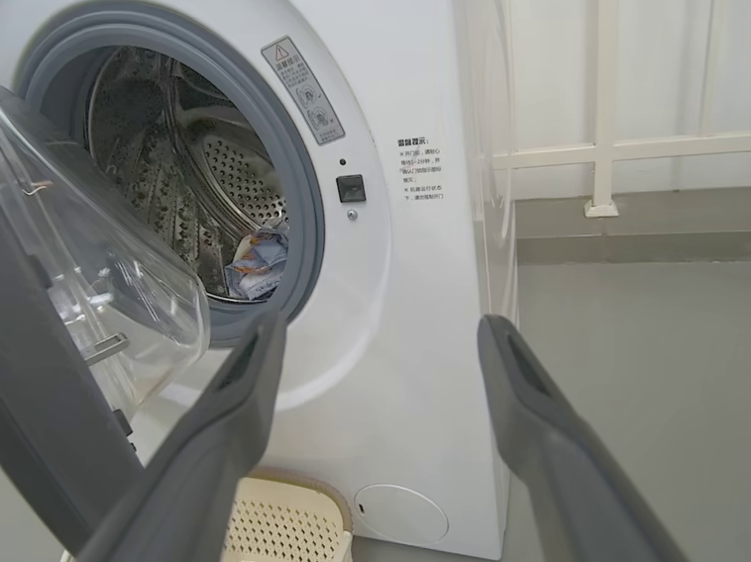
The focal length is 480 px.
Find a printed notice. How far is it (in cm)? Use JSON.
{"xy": [422, 160], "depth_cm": 33.9}
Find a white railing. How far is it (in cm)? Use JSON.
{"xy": [611, 150], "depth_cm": 102.4}
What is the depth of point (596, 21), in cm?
92.8
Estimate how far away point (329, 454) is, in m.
0.501
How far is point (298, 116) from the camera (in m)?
0.369
